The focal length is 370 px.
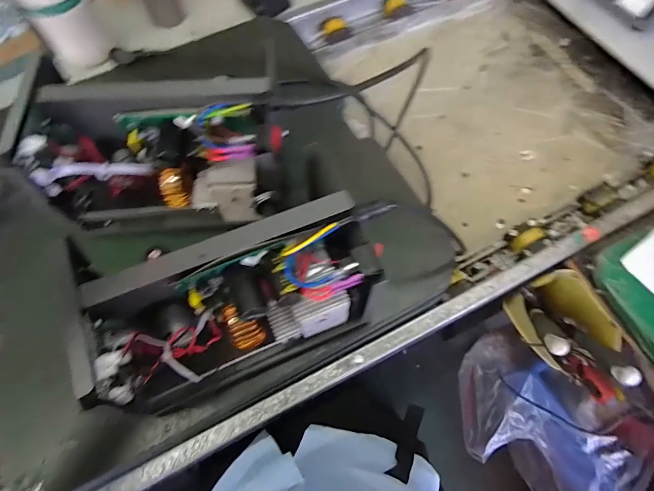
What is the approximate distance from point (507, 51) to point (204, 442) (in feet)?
2.99

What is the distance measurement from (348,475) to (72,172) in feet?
1.45

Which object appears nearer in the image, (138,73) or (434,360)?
(138,73)

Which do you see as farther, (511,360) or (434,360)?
(434,360)

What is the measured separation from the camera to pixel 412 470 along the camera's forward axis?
1.496 ft

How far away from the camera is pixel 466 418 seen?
0.90 metres

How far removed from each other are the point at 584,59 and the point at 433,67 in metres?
0.34

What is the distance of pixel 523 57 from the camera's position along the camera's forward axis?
0.79 m

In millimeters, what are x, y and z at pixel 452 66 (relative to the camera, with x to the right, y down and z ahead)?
(259, -370, 768)

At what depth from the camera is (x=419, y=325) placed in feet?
1.59

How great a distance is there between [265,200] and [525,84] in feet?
2.07

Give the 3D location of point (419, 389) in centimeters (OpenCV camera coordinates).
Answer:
(28.8, 44.8, 116.1)

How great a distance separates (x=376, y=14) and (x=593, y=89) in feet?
1.56

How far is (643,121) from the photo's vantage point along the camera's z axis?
73.7 centimetres

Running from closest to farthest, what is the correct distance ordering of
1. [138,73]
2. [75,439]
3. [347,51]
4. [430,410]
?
[75,439]
[138,73]
[347,51]
[430,410]

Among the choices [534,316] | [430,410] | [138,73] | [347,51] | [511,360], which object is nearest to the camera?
[534,316]

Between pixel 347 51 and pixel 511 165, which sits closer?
pixel 511 165

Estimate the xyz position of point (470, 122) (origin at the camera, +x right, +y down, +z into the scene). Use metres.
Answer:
(0.279, -0.239, 0.721)

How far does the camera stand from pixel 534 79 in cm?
75.3

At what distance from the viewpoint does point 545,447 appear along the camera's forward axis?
809 mm

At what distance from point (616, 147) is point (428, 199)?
389mm

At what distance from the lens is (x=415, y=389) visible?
3.808ft

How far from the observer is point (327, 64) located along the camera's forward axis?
0.76 metres
